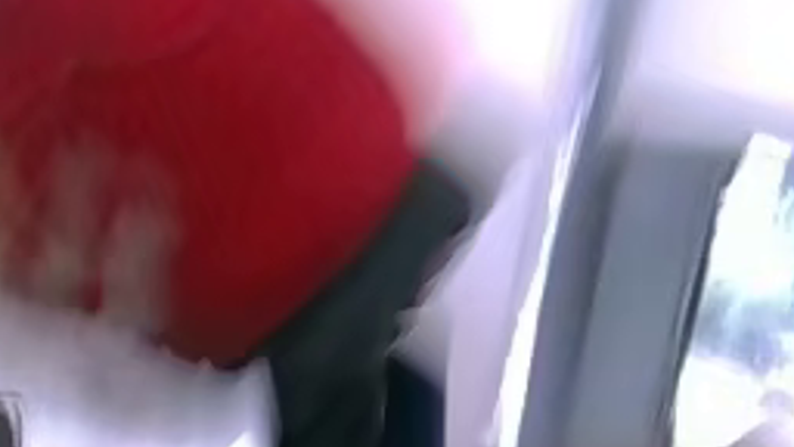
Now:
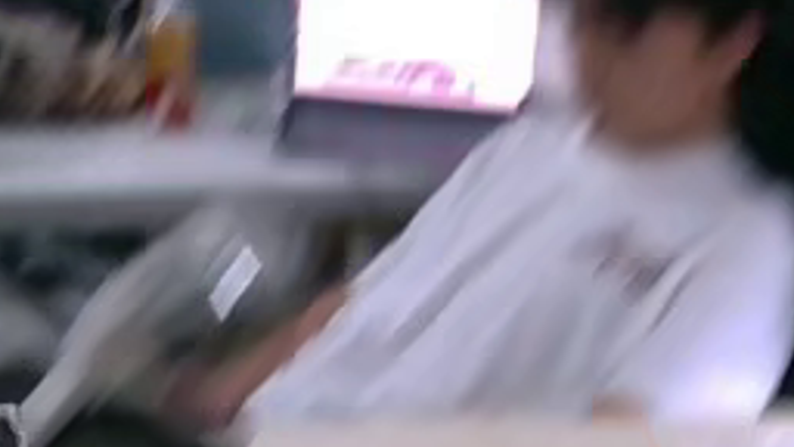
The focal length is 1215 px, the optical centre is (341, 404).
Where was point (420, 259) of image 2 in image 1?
out of view
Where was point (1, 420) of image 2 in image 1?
on the gripper
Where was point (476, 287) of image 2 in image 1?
out of view
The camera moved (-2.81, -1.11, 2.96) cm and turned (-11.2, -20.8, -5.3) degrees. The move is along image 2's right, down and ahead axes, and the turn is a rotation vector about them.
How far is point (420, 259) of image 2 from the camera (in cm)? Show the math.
In image 1: out of view, so can't triangulate
Estimated depth ≈ 106.9 cm
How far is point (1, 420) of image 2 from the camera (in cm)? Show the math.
In image 1: it moves with the camera, so can't triangulate
Estimated depth ≈ 10.1 cm
